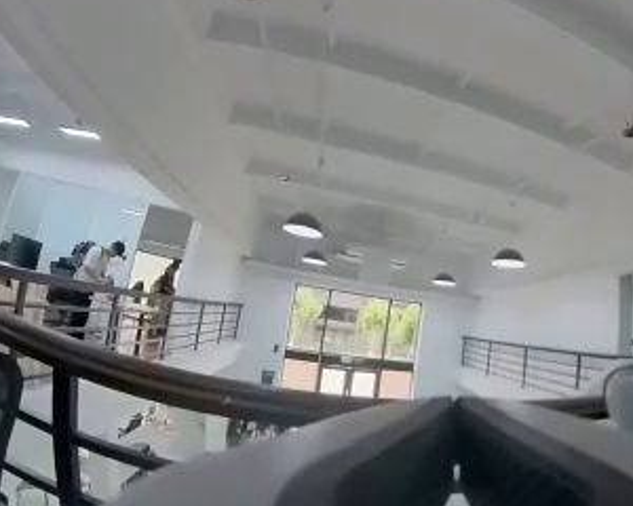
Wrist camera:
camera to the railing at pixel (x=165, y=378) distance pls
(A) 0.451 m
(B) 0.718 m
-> B
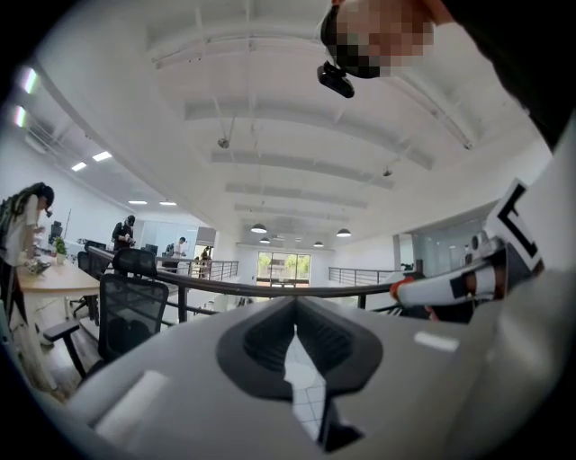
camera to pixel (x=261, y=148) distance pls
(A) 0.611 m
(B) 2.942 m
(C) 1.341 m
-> B
